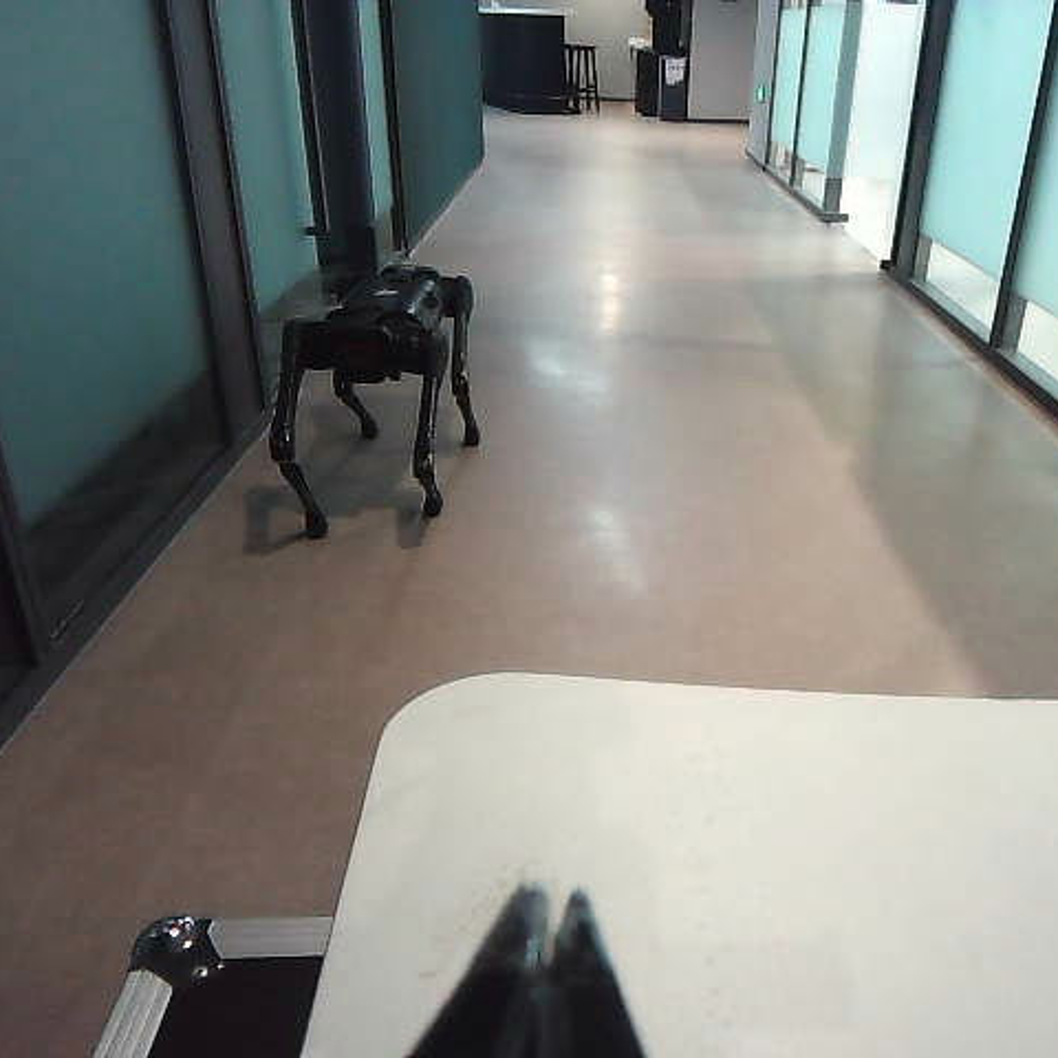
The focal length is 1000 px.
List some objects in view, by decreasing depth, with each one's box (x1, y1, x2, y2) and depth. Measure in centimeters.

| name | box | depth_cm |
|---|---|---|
| black trash bin | [633, 46, 659, 117] | 761.5 |
| black bar stool | [564, 44, 600, 115] | 758.5 |
| black quadruped robot | [269, 264, 481, 538] | 210.9 |

